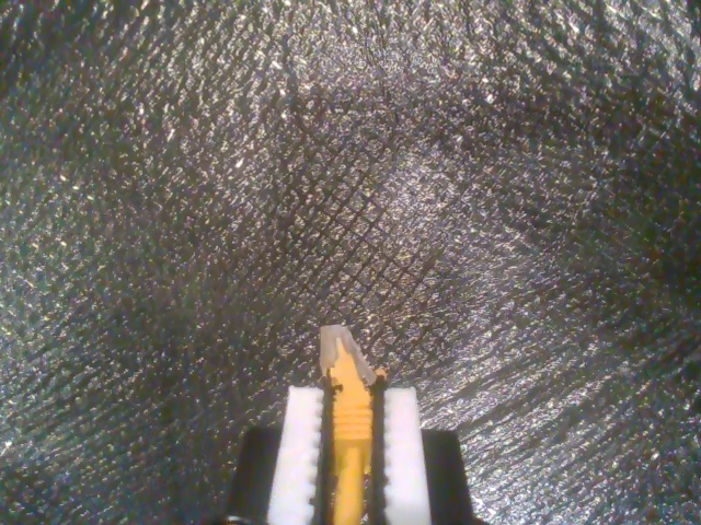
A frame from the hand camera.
Not the pixel distance, the real one: how far is the spot at pixel x=517, y=103 from the black mat seen at x=329, y=165? (in meters) Leave out the unit.
0.097
Guess how far the spot at pixel x=141, y=366 is from the lens. (in meters) Leave out the unit.
0.336
Looking at this photo, what's the depth of the black mat seen at x=329, y=165? (in meters) Leave out the unit.
0.331
Estimate the camera's range to the spot at pixel x=186, y=194. (in meters) Leave out the unit.
0.333
